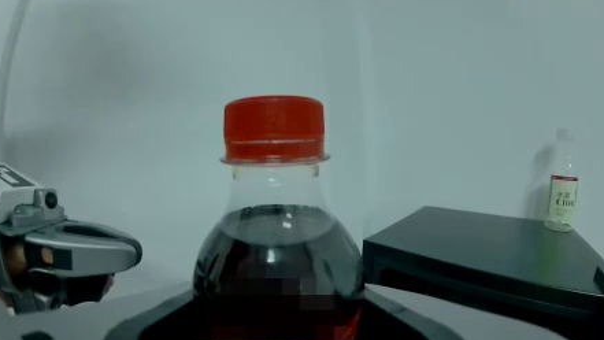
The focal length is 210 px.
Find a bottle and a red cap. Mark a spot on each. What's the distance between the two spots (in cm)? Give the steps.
Bottle: at (278, 270), depth ~ 5.3 cm
Red cap: at (266, 128), depth ~ 5.7 cm
Gap across the image ~ 3.9 cm
Depth gap = 5.7 - 5.3 = 0.4 cm
Straight-line distance = sqrt(gap across the image**2 + depth gap**2) = sqrt(3.9**2 + 0.4**2) = 3.9 cm
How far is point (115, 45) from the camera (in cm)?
32.4
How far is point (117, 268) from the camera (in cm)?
14.6
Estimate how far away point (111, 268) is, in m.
0.143
